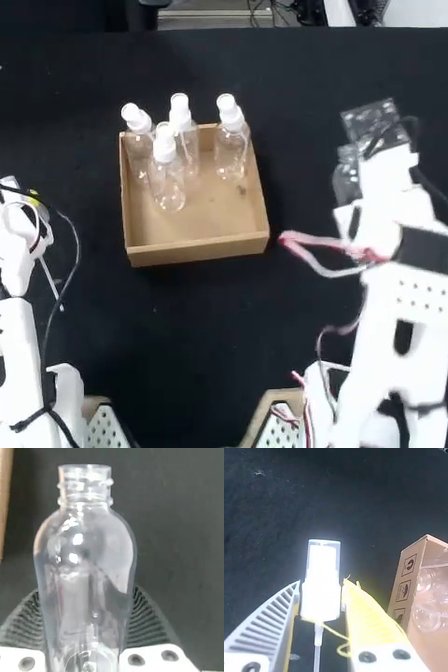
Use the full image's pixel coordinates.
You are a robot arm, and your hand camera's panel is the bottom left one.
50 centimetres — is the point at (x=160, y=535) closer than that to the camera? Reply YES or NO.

YES

